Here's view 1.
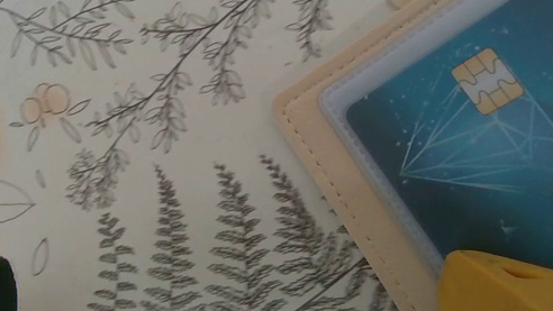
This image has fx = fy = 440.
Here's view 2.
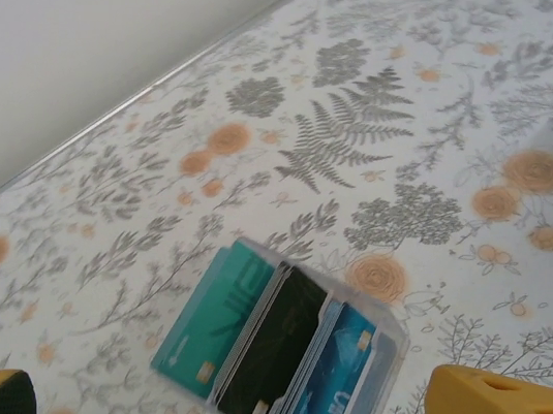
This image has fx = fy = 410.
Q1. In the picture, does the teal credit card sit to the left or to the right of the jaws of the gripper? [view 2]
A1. Left

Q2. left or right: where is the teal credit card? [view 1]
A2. Right

